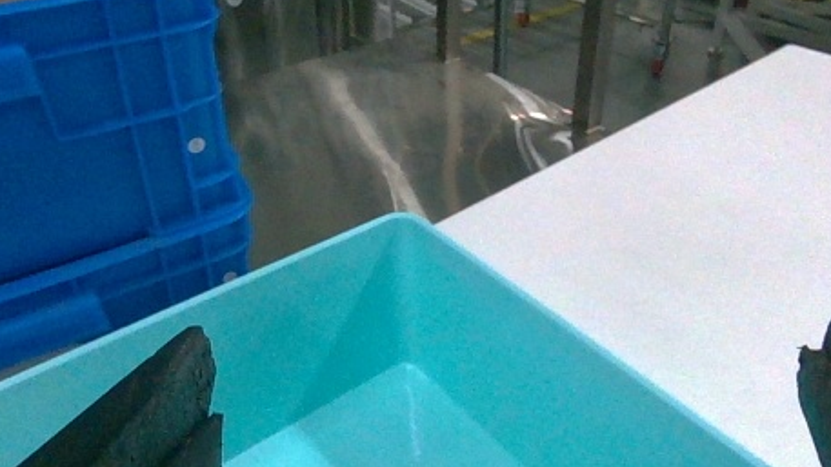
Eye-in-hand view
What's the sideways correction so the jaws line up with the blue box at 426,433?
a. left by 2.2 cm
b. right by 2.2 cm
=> a
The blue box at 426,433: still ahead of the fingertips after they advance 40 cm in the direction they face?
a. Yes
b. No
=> b
